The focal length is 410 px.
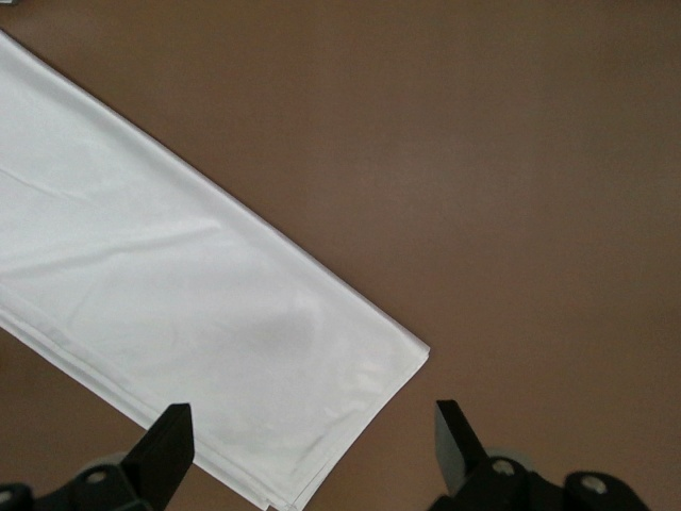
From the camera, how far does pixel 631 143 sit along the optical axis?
450mm

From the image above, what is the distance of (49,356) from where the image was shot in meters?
0.50

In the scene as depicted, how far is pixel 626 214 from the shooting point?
0.46 meters

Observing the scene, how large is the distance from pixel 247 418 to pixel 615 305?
450 mm

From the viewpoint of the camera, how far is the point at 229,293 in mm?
474

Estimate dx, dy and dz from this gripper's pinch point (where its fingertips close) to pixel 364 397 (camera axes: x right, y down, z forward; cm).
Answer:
(3.6, 10.5, 31.9)

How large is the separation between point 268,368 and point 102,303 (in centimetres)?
21.2

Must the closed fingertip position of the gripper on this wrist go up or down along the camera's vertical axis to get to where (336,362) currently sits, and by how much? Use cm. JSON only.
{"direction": "down", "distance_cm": 6.3}

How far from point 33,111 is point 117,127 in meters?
0.10

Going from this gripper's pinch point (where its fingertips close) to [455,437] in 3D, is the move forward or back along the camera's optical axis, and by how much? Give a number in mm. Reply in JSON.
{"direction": "back", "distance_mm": 42}

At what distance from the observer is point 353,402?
1.590ft

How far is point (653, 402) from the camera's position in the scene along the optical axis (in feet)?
1.57

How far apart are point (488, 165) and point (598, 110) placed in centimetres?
13.4

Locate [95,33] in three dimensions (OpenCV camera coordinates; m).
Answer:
(-0.281, -0.253, 0.462)

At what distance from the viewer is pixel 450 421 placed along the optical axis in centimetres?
13.1

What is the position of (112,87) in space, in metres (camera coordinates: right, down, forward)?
(-0.262, -0.192, 0.464)

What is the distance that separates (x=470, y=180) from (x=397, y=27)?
7.33 inches

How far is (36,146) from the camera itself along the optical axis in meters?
0.47

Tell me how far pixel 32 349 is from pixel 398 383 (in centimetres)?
44.4

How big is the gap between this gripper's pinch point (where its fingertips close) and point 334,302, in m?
0.31

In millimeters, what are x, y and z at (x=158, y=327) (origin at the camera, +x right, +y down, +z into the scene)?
(-219, 83, 484)

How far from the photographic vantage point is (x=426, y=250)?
1.520ft
